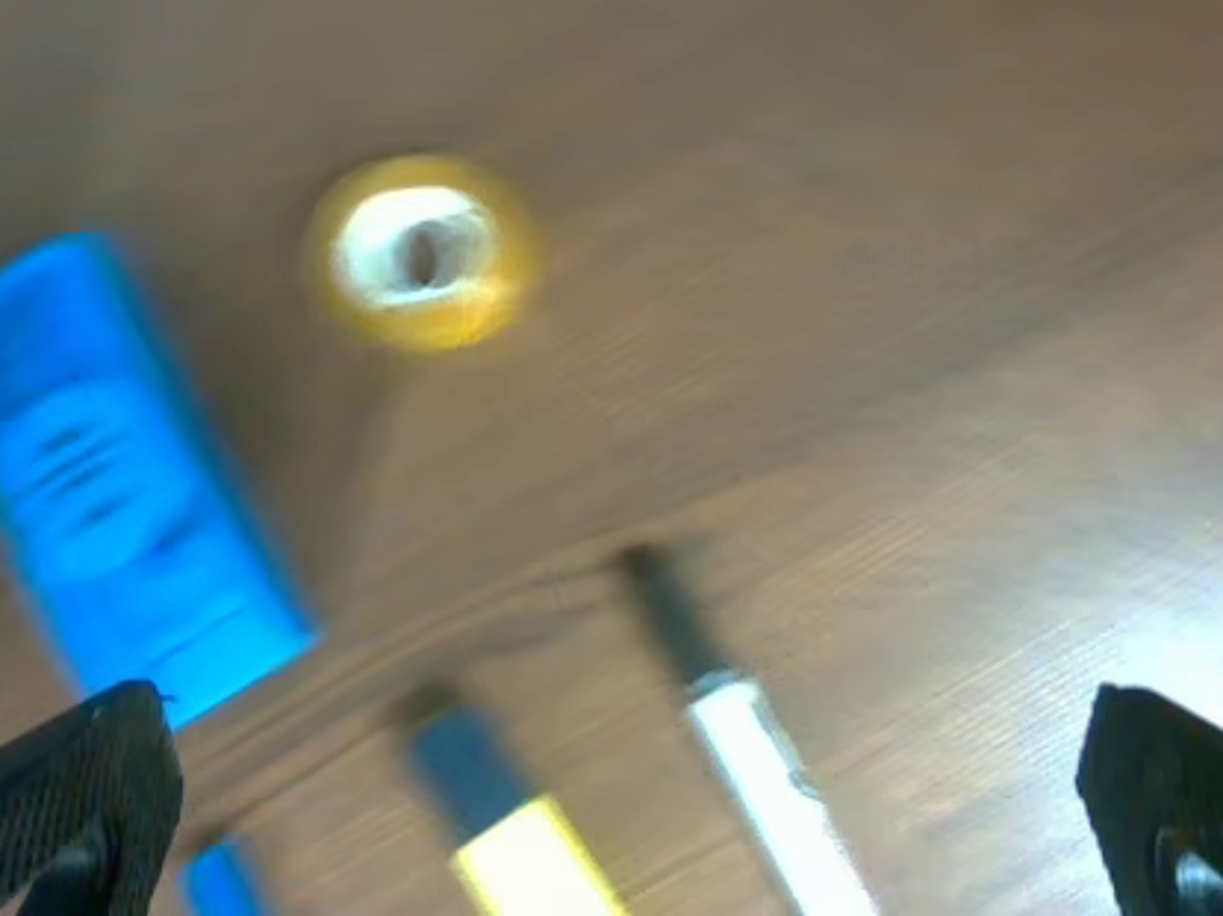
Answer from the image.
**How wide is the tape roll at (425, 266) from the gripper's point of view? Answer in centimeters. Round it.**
7 centimeters

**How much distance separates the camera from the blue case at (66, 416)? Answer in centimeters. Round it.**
27 centimeters

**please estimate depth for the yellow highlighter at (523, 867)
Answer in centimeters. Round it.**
26 centimeters

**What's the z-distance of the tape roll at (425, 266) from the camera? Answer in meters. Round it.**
0.30 meters

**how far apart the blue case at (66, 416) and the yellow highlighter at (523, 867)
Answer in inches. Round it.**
7 inches

